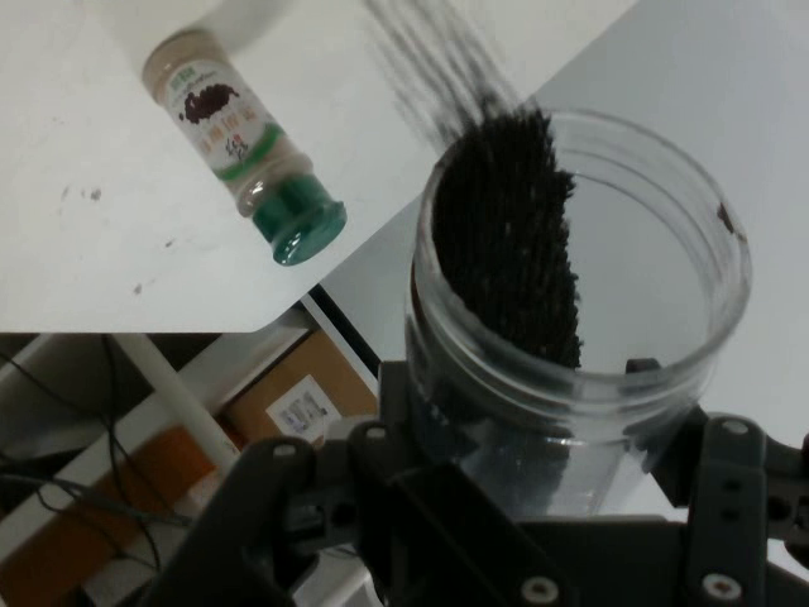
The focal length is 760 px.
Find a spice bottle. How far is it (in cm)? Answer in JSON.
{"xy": [244, 154], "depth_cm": 31.5}
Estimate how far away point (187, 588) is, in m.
0.100
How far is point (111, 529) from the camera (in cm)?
120.7
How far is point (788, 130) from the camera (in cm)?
76.9
